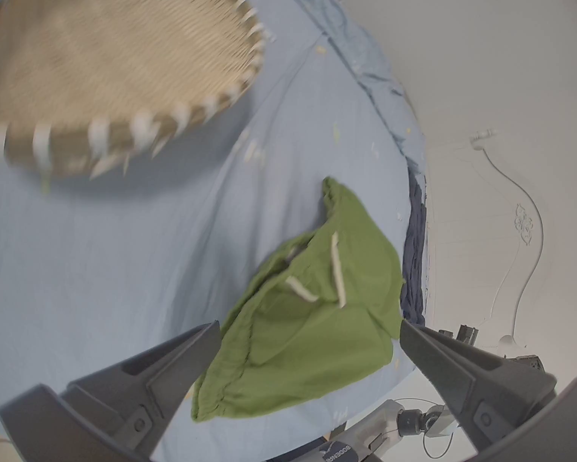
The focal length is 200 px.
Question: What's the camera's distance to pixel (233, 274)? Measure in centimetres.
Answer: 19.4 cm

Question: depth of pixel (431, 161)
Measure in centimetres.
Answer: 109.7 cm

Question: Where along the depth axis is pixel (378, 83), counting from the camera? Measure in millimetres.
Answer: 522 mm

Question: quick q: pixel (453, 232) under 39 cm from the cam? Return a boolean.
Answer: false

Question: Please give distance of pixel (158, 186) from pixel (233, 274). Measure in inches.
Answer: 4.2 in

